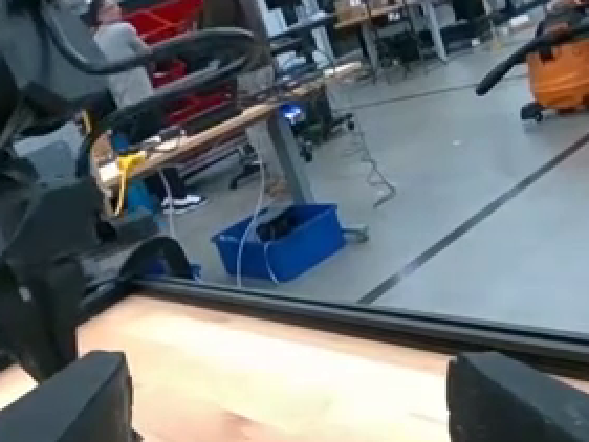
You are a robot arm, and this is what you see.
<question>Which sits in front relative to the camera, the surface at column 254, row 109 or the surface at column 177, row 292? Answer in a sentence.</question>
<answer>It looks like the surface at column 177, row 292 is nearer.</answer>
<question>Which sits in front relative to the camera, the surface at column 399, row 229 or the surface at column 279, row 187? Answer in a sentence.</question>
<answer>It looks like the surface at column 399, row 229 is nearer.</answer>
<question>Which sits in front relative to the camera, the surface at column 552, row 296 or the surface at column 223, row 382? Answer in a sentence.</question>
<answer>It looks like the surface at column 223, row 382 is nearer.</answer>
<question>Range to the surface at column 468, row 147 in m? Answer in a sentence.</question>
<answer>The depth is 3.91 meters.</answer>
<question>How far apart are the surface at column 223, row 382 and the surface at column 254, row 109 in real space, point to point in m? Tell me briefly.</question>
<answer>Looks like 2.41 meters.</answer>
